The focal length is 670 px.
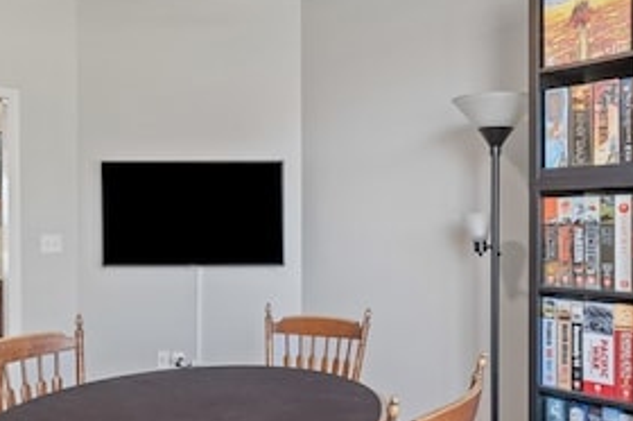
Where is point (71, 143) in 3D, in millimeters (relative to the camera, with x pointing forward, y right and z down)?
(4382, -1524, -411)

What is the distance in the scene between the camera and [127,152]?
440 cm

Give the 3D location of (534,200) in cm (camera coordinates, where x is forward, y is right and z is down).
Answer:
(227, 76, -3)

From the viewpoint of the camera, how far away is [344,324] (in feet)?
8.94

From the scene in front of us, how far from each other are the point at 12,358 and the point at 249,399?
900mm

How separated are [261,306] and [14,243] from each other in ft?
4.90

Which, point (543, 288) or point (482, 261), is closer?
point (543, 288)

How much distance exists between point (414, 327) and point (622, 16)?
185cm

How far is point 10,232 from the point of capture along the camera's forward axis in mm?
4131

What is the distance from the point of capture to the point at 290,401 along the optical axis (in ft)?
6.44

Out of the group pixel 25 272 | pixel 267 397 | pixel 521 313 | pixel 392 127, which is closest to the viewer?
pixel 267 397

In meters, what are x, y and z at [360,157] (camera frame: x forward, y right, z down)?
(3.74, 0.26, -0.29)

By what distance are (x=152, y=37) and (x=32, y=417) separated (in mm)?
3036

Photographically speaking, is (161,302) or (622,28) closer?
(622,28)

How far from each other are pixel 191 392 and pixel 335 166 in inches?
81.6

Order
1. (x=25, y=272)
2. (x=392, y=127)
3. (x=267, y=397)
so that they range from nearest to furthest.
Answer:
(x=267, y=397) < (x=392, y=127) < (x=25, y=272)

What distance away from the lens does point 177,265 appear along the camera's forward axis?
4.30 metres

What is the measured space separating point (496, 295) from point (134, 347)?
8.72 ft

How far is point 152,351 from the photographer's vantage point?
4.36 m

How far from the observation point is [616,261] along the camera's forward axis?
2056 mm

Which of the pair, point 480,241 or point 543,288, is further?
point 480,241

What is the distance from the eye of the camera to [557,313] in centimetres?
221

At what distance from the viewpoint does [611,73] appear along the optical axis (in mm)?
2242
